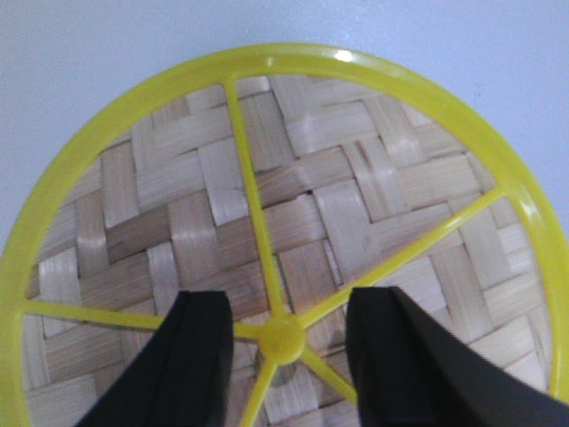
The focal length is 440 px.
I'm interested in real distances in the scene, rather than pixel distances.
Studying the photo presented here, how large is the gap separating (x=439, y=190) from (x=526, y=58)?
224 millimetres

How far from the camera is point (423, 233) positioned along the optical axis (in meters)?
0.150

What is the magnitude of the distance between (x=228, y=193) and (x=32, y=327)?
81 millimetres

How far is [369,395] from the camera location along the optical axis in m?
0.086

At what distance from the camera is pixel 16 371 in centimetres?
14.9

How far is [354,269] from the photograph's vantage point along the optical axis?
5.67 inches

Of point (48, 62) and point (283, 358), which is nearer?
point (283, 358)

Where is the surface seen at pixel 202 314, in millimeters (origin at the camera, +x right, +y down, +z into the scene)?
(-18, 25, 100)

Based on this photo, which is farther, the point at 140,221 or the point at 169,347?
the point at 140,221

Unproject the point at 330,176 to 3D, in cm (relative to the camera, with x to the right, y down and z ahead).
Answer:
(1.7, -0.9, 15.5)

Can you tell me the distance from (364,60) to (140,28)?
21.7 centimetres

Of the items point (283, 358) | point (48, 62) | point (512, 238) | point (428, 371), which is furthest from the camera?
point (48, 62)

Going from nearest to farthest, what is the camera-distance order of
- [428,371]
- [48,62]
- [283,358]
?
1. [428,371]
2. [283,358]
3. [48,62]

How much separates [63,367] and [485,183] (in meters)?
0.160

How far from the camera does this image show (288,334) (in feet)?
0.452

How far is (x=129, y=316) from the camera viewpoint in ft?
0.488

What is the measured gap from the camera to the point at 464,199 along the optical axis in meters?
0.156

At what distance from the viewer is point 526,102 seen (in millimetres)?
312

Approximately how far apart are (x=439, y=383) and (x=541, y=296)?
103 mm

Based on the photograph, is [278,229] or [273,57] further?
[273,57]

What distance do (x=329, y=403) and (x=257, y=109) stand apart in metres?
0.104

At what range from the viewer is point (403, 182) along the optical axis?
0.512 ft

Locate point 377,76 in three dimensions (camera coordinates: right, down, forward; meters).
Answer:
(0.037, -0.048, 0.168)
